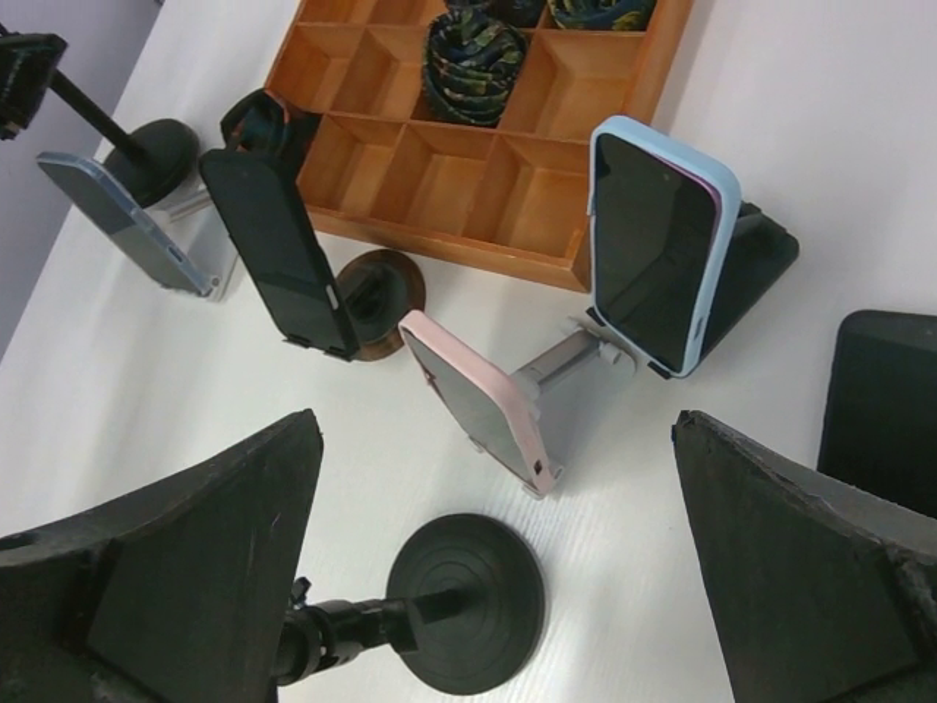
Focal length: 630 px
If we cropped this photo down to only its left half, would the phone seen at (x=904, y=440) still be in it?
No.
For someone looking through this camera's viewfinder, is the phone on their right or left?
Right.
